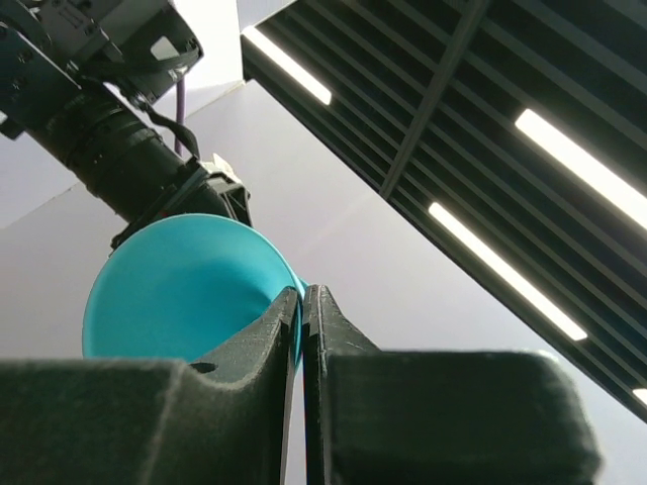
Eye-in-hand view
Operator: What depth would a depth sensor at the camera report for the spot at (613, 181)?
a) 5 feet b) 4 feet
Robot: a) 5 feet
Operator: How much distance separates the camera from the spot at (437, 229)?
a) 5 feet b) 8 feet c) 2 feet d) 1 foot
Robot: b) 8 feet
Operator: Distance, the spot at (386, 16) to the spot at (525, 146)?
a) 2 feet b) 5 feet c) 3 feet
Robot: c) 3 feet
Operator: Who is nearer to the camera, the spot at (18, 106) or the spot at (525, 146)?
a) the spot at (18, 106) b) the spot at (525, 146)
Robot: a) the spot at (18, 106)
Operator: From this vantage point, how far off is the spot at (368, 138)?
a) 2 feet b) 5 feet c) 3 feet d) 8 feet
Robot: d) 8 feet
